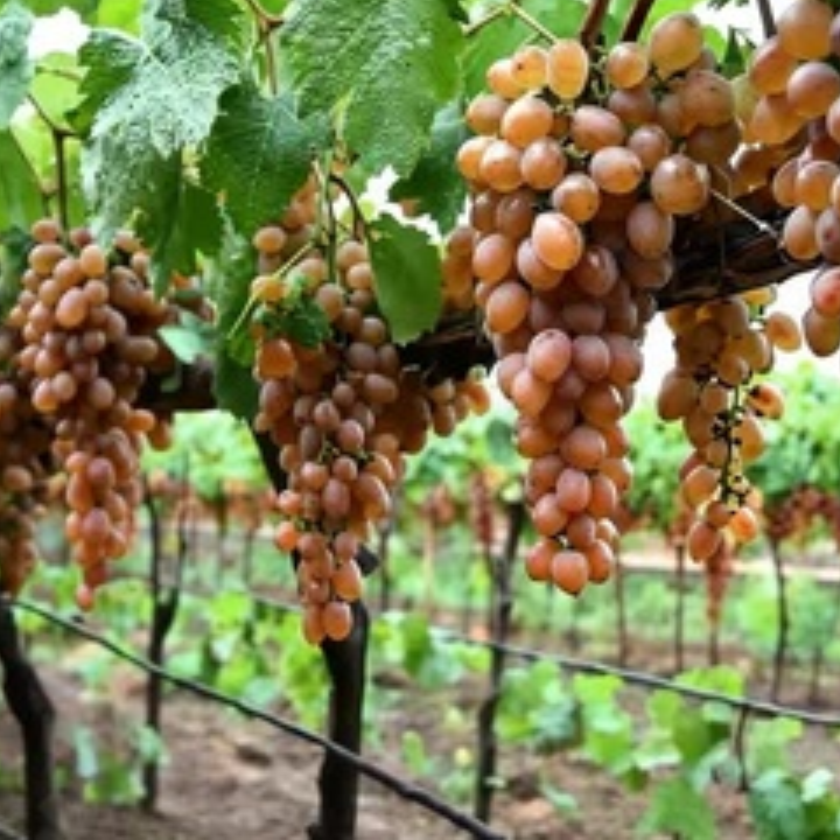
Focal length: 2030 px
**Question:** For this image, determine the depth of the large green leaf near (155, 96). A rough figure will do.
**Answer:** 101 centimeters

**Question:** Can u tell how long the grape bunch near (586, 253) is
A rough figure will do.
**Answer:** 22 centimeters

